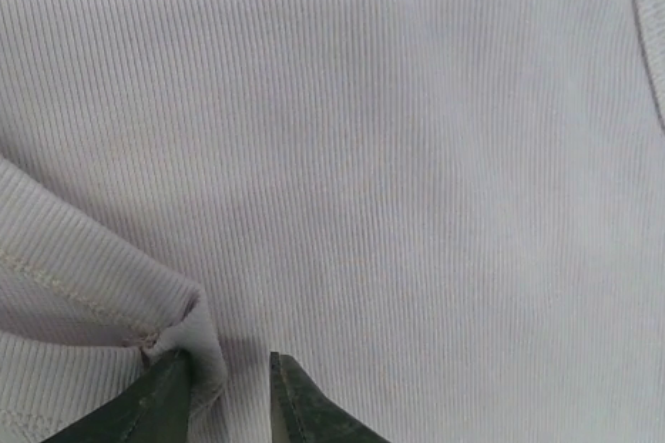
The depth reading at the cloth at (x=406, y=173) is 0.15 m.
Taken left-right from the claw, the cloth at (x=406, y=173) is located 0.05 m to the right.
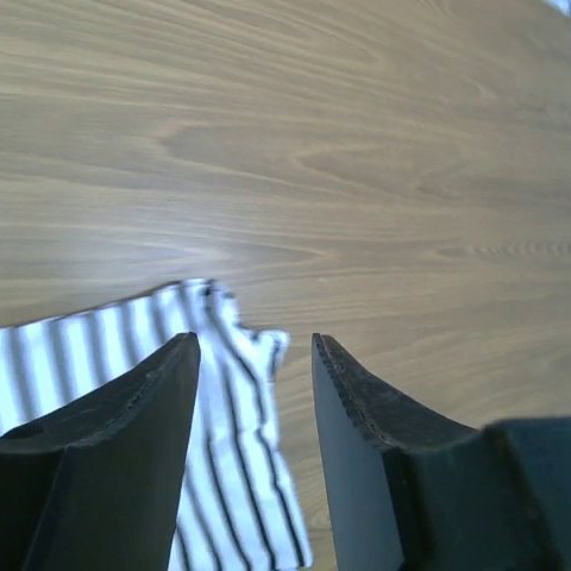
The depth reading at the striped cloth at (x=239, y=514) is 0.31 m.
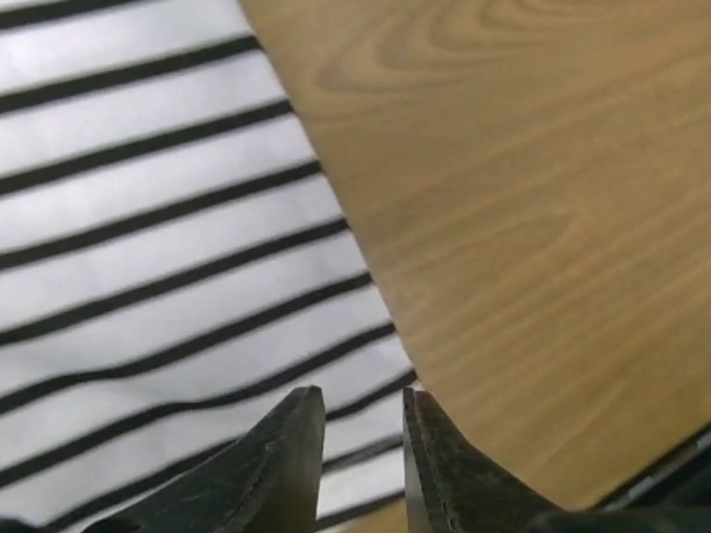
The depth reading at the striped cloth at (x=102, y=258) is 0.18 m.
